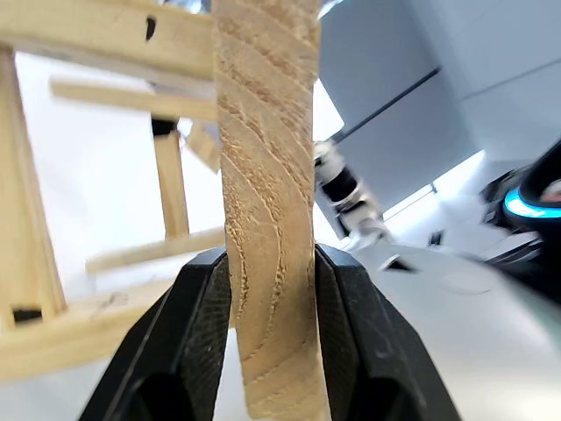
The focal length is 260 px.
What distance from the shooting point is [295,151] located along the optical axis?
8.4 centimetres

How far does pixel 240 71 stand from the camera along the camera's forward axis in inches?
3.12

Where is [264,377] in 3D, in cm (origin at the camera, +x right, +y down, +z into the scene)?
(-0.6, 5.1, 9.3)

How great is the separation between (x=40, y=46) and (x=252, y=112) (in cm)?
9.6

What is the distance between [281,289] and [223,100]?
2.42 inches

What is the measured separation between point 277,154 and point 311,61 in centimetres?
2.9

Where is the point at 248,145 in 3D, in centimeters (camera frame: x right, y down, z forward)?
(-1.0, -2.6, 8.2)

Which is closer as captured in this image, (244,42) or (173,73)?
(244,42)

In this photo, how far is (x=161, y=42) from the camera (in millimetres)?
109

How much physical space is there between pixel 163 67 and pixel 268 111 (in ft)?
0.21

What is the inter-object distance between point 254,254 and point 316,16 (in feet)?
0.24

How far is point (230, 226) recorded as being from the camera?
0.08 metres

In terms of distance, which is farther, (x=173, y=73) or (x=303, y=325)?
(x=173, y=73)

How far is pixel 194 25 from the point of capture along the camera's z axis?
11.1 centimetres

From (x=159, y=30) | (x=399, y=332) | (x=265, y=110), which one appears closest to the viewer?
(x=399, y=332)

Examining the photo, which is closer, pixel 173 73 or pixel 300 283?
pixel 300 283

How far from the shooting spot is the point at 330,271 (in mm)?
76

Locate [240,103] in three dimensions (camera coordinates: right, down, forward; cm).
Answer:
(-1.2, -3.8, 8.0)

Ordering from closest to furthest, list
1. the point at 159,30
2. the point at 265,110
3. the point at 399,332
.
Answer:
the point at 399,332 → the point at 265,110 → the point at 159,30

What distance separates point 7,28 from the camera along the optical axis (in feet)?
0.32

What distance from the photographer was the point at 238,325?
89mm

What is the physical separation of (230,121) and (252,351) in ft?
0.25

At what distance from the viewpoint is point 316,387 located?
9.5 cm
